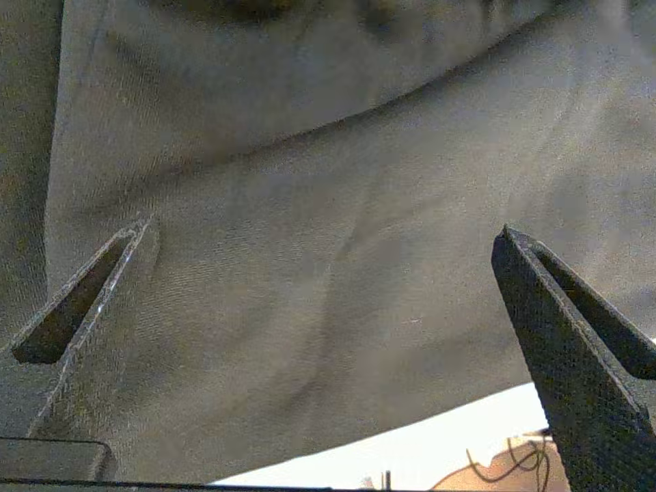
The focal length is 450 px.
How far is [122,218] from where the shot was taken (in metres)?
0.137

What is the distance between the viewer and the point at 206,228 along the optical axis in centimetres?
14.5

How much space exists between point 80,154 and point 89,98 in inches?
0.66

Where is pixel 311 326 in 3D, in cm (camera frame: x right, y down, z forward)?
(-0.7, 3.1, 17.5)

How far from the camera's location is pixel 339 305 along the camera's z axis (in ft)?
0.585

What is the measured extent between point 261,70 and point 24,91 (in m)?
0.074

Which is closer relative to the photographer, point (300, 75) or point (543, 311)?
point (543, 311)

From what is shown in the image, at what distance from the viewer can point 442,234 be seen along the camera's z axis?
0.634 ft

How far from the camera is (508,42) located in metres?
0.207

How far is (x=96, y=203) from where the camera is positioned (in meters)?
0.134

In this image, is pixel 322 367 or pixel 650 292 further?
pixel 650 292

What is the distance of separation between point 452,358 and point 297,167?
0.125 m

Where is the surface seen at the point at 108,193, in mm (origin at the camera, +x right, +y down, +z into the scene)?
(-68, -16, 135)

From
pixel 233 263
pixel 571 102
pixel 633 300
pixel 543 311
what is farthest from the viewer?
pixel 633 300

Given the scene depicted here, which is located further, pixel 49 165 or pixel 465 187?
pixel 465 187

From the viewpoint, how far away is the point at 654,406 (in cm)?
7.8

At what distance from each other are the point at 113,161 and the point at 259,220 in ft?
0.161

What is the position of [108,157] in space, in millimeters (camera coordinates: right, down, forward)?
(-67, -27, 134)

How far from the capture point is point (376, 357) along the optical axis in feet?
0.649

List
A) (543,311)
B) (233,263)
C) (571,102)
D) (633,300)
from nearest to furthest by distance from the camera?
(543,311) < (233,263) < (571,102) < (633,300)

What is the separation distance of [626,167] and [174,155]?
0.829 ft

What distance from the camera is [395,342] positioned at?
0.658 feet
